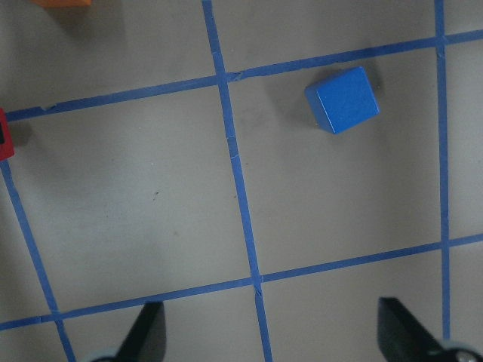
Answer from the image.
If a scanner bar swept this photo starting at its right side, which would it pass over sooner, the red block at [7, 151] or the blue block at [343, 102]? Answer: the blue block
If the image is split into two equal columns numbered 0 and 1 from the left, which holds the blue block at [343, 102], column 1 or column 0? Answer: column 1
